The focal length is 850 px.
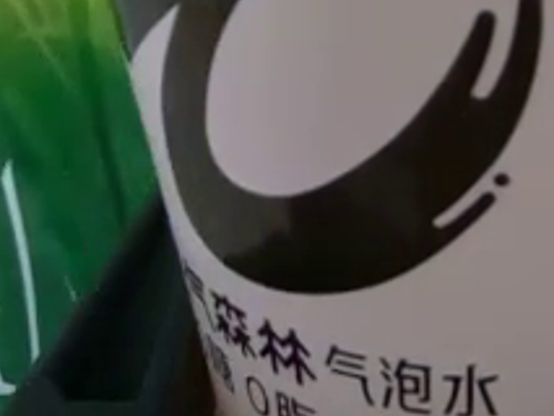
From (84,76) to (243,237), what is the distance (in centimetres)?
7.7

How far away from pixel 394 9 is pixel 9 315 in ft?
0.369

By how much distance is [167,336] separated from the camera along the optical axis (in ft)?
0.301

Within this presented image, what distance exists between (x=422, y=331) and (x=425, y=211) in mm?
11

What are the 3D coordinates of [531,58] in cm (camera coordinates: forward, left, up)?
(5.2, -1.6, 1.0)

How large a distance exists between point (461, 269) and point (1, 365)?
11.2 centimetres

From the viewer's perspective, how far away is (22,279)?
14.5 centimetres

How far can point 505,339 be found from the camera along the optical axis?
6.4 centimetres

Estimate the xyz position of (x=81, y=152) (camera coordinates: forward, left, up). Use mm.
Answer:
(140, 30, 9)

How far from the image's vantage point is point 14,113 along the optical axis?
0.433ft

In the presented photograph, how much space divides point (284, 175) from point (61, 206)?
87 mm

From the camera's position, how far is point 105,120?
0.140 metres

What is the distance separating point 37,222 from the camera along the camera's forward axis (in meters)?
0.141

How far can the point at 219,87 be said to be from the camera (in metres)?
0.061

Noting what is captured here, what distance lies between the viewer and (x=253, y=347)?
7.4 cm

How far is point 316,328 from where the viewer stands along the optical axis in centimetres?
6.8

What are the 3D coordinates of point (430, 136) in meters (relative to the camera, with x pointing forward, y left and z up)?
(0.056, -0.010, 0.005)
